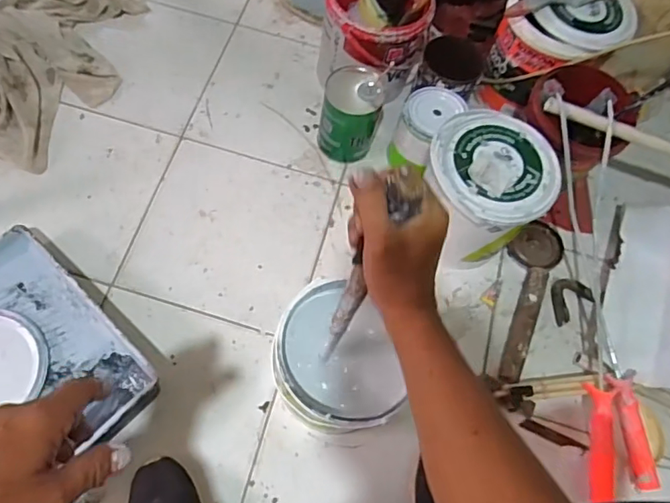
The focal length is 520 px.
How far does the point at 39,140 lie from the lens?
923mm

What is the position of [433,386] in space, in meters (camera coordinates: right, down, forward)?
(0.070, 0.097, 0.383)

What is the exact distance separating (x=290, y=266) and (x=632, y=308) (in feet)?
1.817

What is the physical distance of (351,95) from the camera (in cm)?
86.0

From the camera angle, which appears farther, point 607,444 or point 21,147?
point 21,147

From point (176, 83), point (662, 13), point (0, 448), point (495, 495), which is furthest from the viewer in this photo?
point (176, 83)

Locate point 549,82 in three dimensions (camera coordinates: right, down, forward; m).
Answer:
(0.328, -0.260, 0.831)

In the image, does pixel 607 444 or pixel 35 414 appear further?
pixel 607 444

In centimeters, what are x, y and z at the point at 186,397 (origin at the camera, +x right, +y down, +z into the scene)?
(-22.4, 21.9, 77.6)

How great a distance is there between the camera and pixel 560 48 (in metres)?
0.882

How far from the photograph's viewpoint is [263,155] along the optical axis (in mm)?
962

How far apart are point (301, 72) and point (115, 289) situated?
0.555 metres

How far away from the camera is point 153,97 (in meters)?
0.988

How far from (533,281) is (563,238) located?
4.65 inches

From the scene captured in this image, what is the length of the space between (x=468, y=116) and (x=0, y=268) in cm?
76.2

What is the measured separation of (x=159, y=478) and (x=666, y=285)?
0.816 m

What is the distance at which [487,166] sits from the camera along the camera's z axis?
2.492 ft

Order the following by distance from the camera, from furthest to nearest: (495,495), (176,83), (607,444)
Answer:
(176,83) > (607,444) > (495,495)

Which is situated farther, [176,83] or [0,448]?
[176,83]

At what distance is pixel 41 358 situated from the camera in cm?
74.9

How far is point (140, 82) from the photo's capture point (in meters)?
1.001

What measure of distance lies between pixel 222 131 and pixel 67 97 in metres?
0.315

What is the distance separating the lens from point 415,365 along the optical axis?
39.3cm
